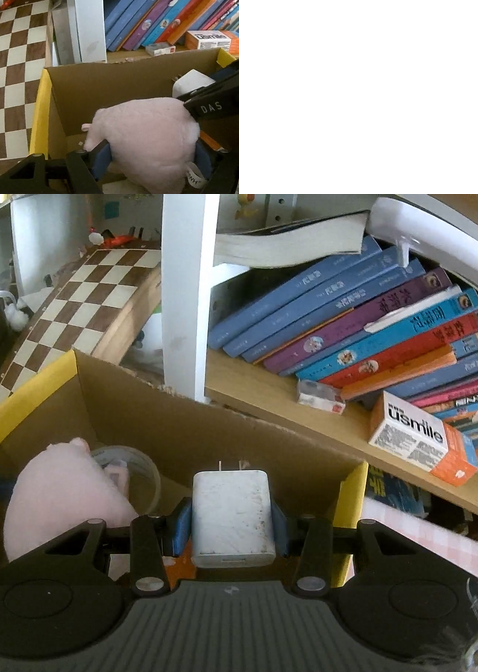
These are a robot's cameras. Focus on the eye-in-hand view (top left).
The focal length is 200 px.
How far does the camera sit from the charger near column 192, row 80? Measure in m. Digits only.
0.217

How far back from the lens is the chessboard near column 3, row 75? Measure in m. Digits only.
0.244

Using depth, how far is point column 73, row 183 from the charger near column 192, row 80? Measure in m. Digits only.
0.184

